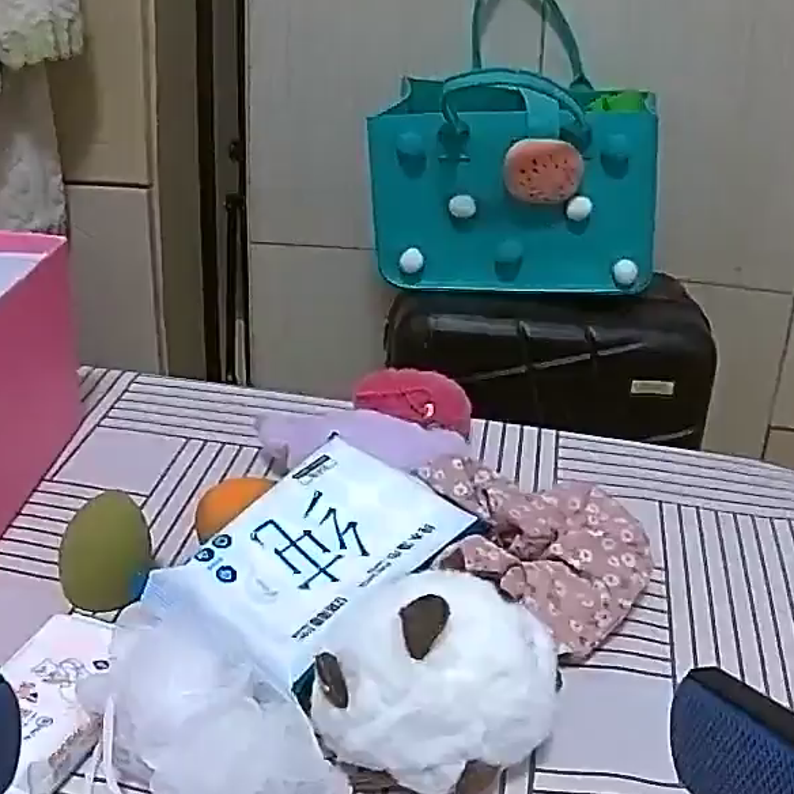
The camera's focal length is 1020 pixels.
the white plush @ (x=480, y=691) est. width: 78 mm
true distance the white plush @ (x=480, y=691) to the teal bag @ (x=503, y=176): 759 mm
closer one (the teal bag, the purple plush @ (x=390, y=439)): the purple plush
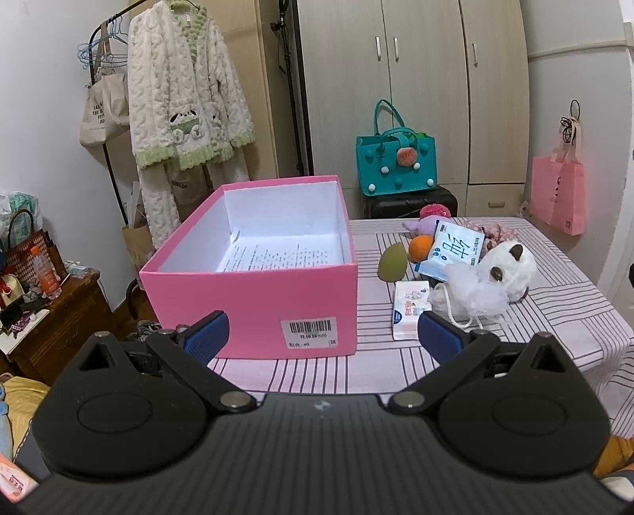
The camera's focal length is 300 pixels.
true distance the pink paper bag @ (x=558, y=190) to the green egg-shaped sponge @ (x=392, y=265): 966 mm
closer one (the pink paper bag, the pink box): the pink box
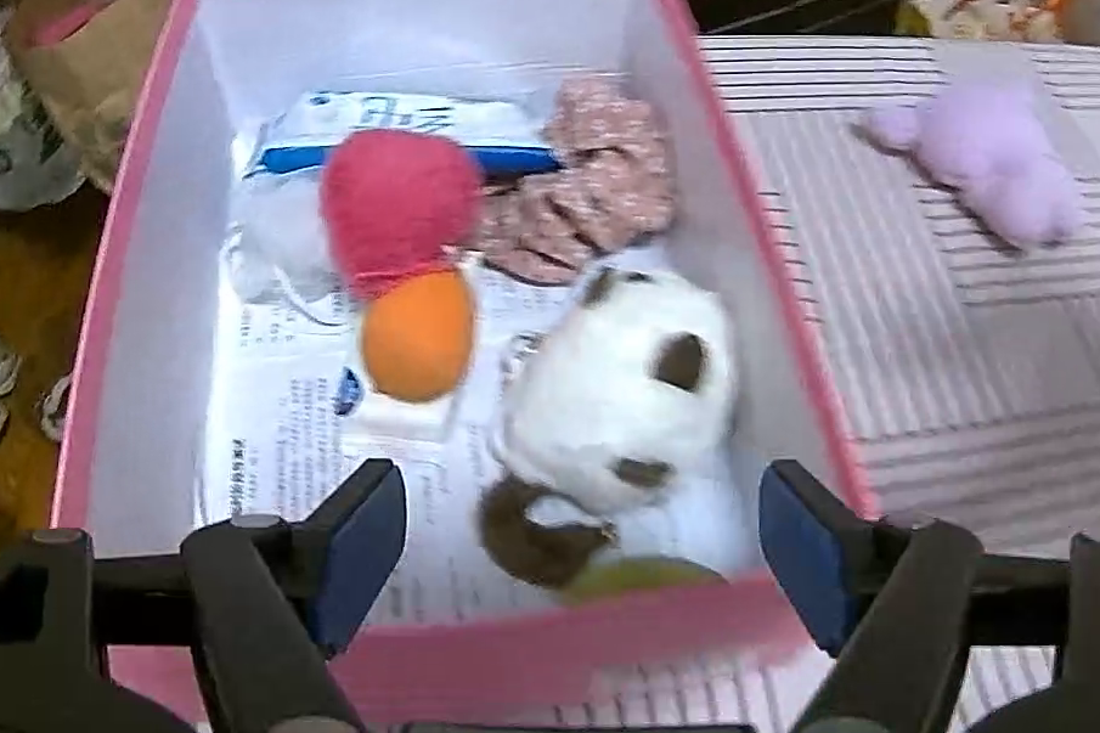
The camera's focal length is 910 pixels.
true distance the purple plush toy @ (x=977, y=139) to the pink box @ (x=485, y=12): 242 mm
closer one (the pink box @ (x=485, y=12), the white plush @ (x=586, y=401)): the white plush
